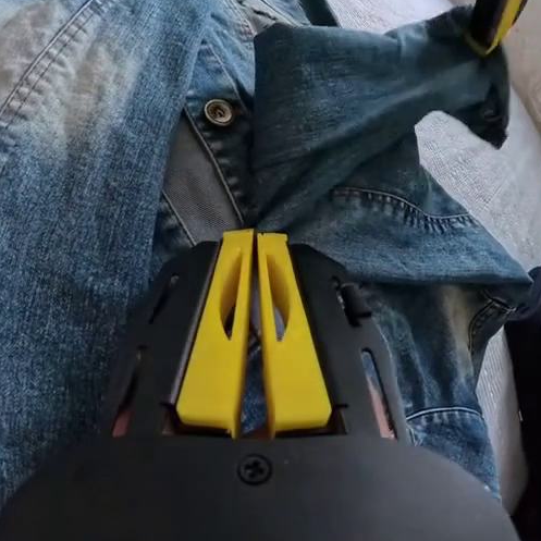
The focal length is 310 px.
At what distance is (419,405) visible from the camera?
200mm

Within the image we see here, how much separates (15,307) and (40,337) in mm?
16

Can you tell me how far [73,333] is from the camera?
0.109 metres

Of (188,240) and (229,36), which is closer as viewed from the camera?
(188,240)

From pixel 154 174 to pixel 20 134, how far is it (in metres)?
0.069

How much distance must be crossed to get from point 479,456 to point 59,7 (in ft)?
1.397

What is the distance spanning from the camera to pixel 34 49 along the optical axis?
10.1cm

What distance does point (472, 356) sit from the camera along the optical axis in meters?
0.250

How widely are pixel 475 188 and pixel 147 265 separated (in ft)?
1.592

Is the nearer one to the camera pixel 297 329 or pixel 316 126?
pixel 297 329

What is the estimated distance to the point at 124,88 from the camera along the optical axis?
0.429 feet

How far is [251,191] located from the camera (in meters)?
0.174

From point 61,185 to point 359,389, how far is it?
0.138 metres

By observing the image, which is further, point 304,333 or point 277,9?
point 277,9

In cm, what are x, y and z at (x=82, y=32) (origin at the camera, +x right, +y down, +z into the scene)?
(-10.6, -13.0, 11.6)

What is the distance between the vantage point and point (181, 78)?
0.485 ft

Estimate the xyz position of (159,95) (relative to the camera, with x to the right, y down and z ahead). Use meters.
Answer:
(-0.061, -0.094, 0.142)

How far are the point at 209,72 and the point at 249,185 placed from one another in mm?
84

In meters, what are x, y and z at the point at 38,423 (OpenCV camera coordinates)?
(-0.091, 0.064, 0.093)

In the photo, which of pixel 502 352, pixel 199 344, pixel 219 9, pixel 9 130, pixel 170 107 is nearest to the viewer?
pixel 199 344

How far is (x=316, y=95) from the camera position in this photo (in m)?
0.153

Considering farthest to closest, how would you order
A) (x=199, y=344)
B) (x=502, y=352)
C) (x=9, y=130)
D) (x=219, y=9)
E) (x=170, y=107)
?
(x=502, y=352)
(x=219, y=9)
(x=170, y=107)
(x=9, y=130)
(x=199, y=344)

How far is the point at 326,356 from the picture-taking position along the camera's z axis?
2.91 inches
